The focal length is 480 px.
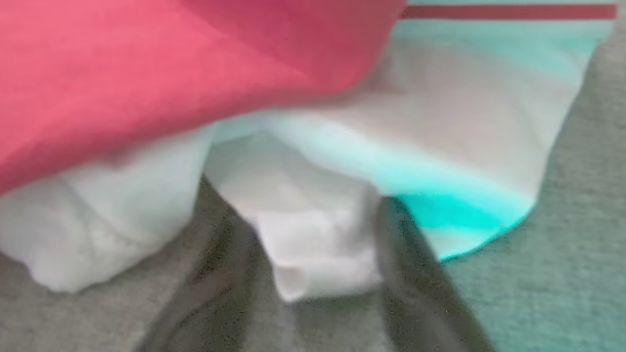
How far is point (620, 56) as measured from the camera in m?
0.116

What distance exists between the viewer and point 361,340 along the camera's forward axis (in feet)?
0.268

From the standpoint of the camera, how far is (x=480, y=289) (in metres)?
0.085

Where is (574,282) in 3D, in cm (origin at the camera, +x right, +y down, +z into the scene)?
(4.6, 1.9, 8.4)

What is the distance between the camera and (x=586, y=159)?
99 millimetres

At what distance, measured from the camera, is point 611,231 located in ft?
0.293

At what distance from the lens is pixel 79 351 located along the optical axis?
3.33 inches

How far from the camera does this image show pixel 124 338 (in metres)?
0.086

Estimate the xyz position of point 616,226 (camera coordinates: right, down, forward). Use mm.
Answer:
(57, 9, 90)

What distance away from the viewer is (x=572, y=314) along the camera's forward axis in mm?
81

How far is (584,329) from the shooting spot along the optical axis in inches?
3.14
